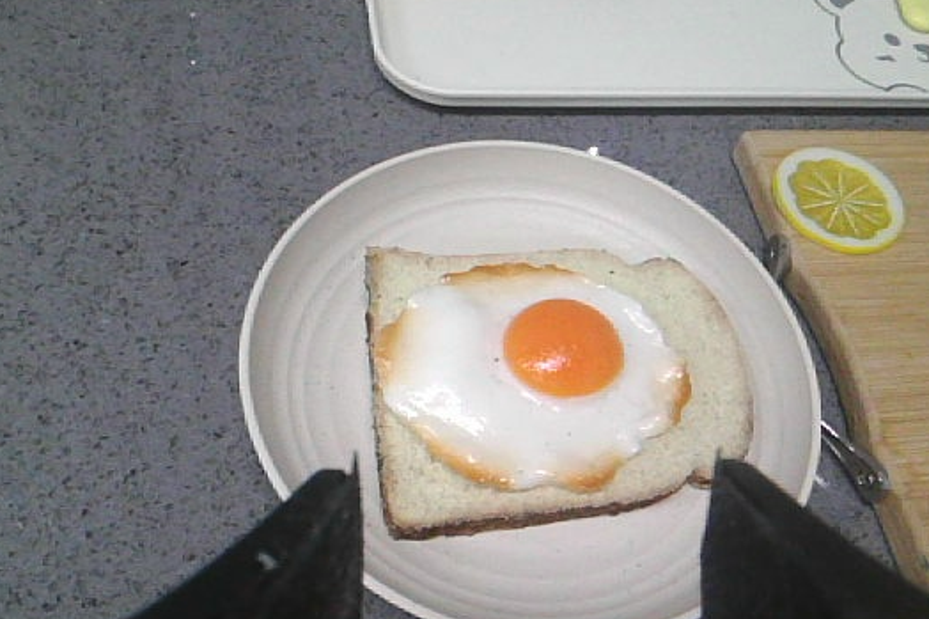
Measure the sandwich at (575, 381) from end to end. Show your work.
True size ≈ 13.5 cm
Edge pixels: (372, 395), (748, 371)
Apparent size = √((748 − 372)² + (395 − 371)²) = 377 px
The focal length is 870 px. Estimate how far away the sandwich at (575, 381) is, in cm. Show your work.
Depth = focal length × true size / apparent size = 870 × 13.5 / 377 = 31.2 cm
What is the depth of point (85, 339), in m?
0.299
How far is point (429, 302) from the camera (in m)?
0.301
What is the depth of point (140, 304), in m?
0.311
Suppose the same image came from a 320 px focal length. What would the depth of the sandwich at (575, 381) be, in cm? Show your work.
Depth = focal length × true size / apparent size = 320 × 13.5 / 377 = 11.5 cm
